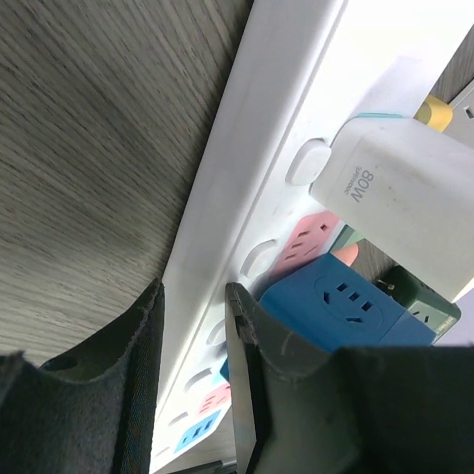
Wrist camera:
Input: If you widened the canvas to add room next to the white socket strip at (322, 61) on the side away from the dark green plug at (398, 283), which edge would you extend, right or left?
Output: left
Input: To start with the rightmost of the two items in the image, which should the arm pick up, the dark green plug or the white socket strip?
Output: the dark green plug
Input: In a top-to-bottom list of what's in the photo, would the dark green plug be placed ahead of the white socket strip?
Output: no
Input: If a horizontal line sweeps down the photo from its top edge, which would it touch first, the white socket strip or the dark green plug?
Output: the white socket strip
